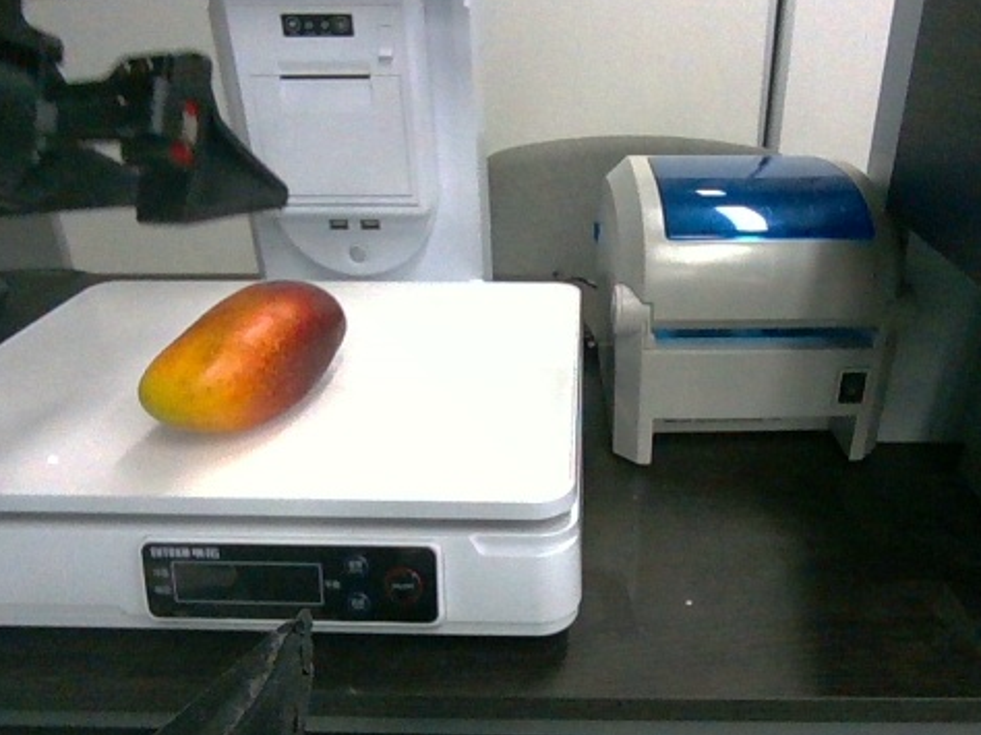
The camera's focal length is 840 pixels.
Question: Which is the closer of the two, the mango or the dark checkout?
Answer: the mango

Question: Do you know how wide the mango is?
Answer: about 0.061 metres

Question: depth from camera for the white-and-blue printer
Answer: about 0.488 metres

